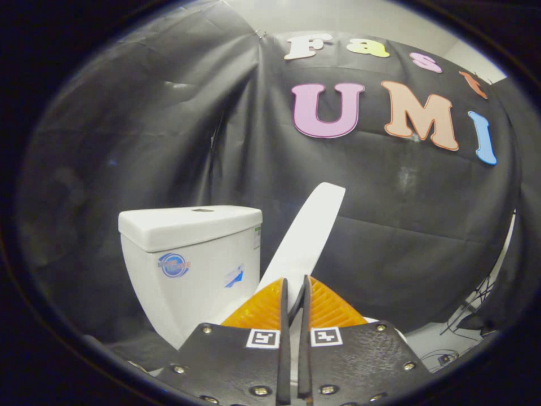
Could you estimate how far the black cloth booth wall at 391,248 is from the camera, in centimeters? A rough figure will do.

Close to 61 centimeters.

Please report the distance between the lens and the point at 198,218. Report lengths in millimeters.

That's 298 millimeters.

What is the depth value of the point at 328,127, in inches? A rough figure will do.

Looks like 30 inches.

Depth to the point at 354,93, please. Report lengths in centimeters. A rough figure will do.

67 centimeters or so.

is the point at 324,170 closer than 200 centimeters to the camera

yes

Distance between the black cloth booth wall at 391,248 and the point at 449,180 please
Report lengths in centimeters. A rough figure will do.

They're about 43 centimeters apart.

